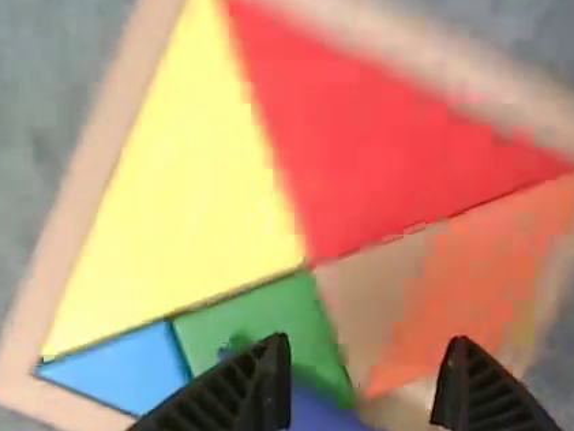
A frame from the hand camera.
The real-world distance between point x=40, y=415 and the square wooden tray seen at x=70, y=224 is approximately 49 mm.
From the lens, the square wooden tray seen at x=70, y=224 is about 154 mm away.
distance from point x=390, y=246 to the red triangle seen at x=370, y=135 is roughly 27 mm
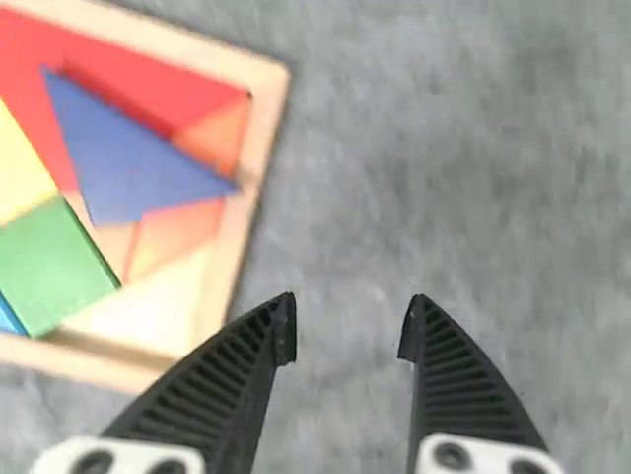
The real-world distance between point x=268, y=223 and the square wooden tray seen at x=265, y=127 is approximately 35 mm.
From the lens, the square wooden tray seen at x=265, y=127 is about 150 mm away.
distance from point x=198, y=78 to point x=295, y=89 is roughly 33 mm
